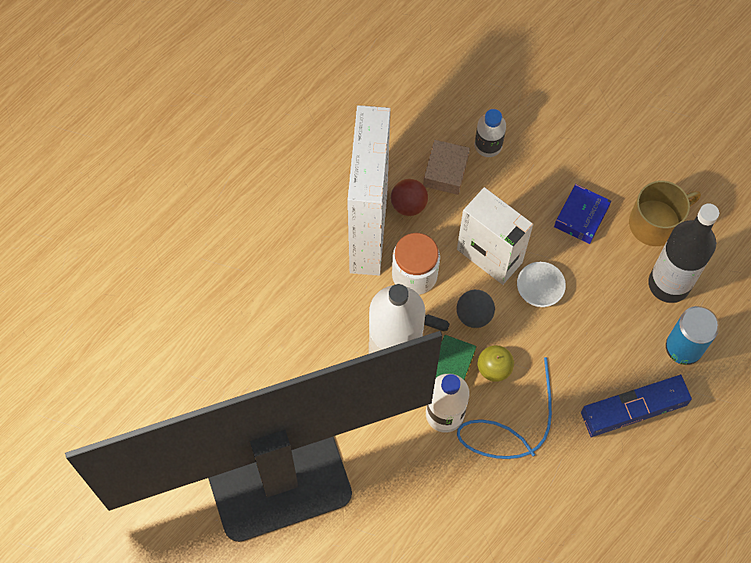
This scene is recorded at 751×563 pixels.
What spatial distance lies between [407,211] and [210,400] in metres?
0.479

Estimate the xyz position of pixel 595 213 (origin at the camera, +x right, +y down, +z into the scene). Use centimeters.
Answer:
(39.2, -12.0, 244.9)

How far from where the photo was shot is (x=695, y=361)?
2.366 metres

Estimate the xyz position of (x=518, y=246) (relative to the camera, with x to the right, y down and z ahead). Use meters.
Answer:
(0.239, -0.058, 2.308)

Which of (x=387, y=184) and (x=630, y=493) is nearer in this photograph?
(x=630, y=493)

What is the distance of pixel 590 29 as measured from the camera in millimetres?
2624

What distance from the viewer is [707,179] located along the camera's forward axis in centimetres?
250.8

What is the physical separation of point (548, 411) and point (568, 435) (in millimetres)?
52

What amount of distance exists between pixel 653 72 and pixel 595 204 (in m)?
0.317

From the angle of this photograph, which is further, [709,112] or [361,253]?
[709,112]

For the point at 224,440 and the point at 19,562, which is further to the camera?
the point at 19,562

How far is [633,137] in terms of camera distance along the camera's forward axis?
2539 mm

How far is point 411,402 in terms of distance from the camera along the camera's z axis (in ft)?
7.031

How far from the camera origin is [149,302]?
2.412 metres

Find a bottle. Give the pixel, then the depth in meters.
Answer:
(490, 134), 2.447 meters

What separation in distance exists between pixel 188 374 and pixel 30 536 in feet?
1.219

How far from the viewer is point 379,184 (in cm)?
215.9

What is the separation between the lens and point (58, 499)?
228.2cm
